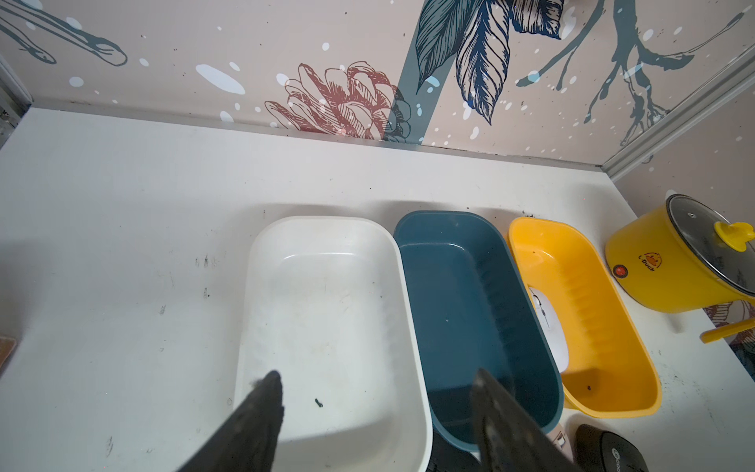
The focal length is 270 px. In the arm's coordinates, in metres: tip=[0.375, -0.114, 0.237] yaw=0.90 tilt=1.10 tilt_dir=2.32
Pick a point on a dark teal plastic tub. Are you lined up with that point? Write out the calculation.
Dark teal plastic tub: pixel (473, 312)
Spot straight below the gripper: (315, 411)
Offset right in the picture ≈ 0.204 m
Offset up in the picture ≈ 0.111 m
Picture right, in the arm's axes = (cos(yaw), sin(yaw)) = (cos(0.90), sin(0.90)) = (0.622, 0.783)
Picture up, in the arm's axes = (-sin(yaw), cos(yaw)) = (-0.783, 0.622)
Move = offset right × picture right + offset up × picture up = 0.204 × (0.622, 0.783) + 0.111 × (-0.783, 0.622) = (0.040, 0.229) m
Target = tip + move = (0.375, -0.114) + (0.040, 0.229) = (0.415, 0.115) m
Distance to move = √(0.040² + 0.229²) = 0.232 m
Lined up (within 0.02 m)? 0.232 ≥ 0.02, so no
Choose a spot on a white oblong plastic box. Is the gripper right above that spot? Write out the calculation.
White oblong plastic box: pixel (328, 327)
Spot straight below the gripper: (315, 411)
Offset right in the picture ≈ 0.005 m
Offset up in the picture ≈ 0.078 m
Picture right, in the arm's axes = (cos(yaw), sin(yaw)) = (cos(0.90), sin(0.90)) = (0.622, 0.783)
Picture up, in the arm's axes = (-sin(yaw), cos(yaw)) = (-0.783, 0.622)
Move = offset right × picture right + offset up × picture up = 0.005 × (0.622, 0.783) + 0.078 × (-0.783, 0.622) = (-0.058, 0.052) m
Target = tip + move = (0.375, -0.114) + (-0.058, 0.052) = (0.317, -0.062) m
Distance to move = √((-0.058)² + 0.052²) = 0.078 m
Lined up (within 0.02 m)? 0.078 ≥ 0.02, so no
